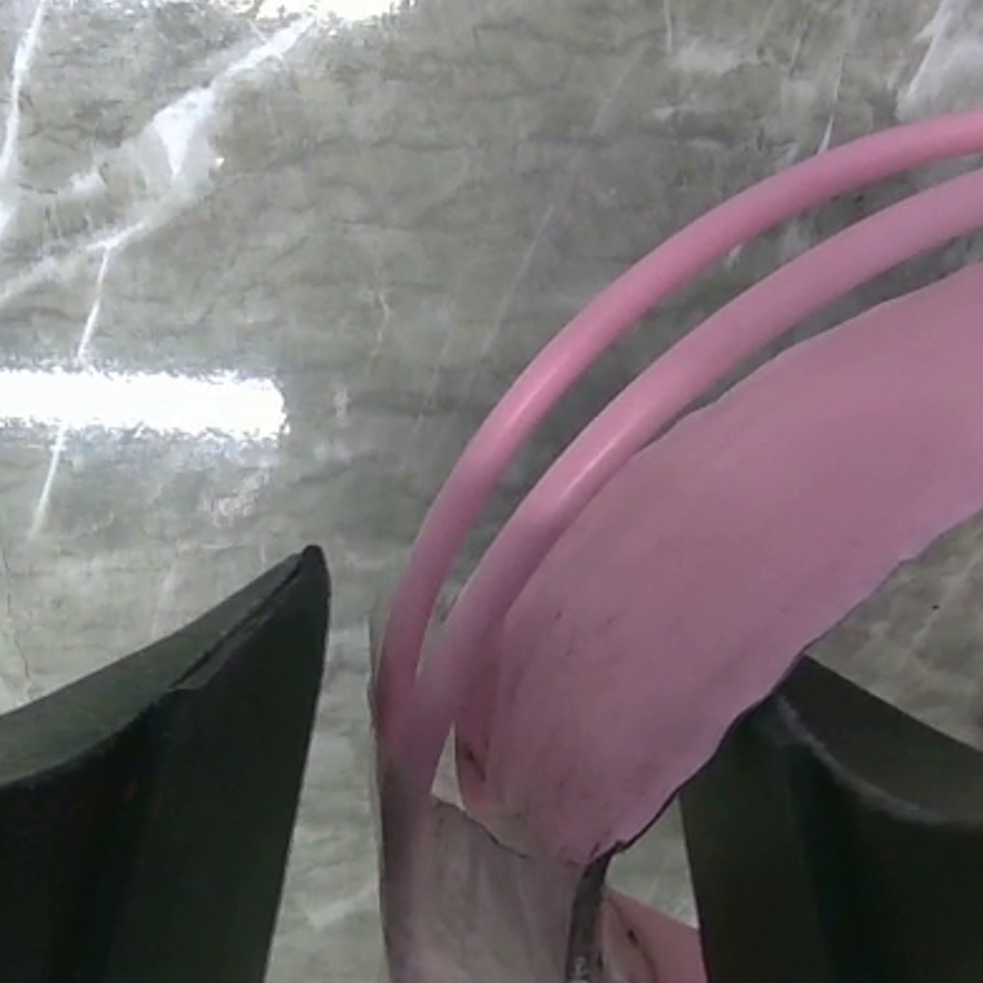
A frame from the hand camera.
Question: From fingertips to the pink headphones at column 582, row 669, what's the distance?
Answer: About 4.1cm from the pink headphones at column 582, row 669.

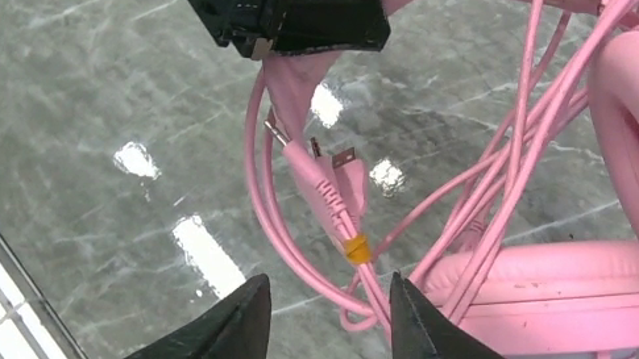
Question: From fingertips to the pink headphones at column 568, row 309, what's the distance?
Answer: About 8.0cm from the pink headphones at column 568, row 309.

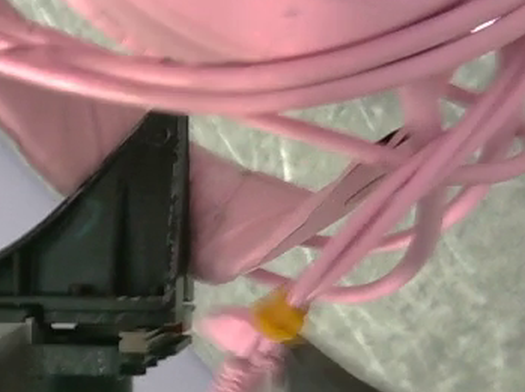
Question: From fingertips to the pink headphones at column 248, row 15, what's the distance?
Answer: About 8.8cm from the pink headphones at column 248, row 15.

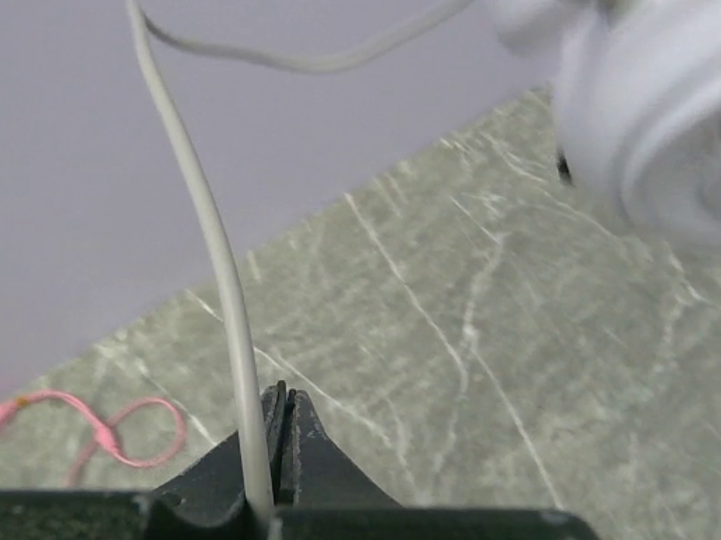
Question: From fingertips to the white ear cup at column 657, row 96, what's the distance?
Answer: About 10.7cm from the white ear cup at column 657, row 96.

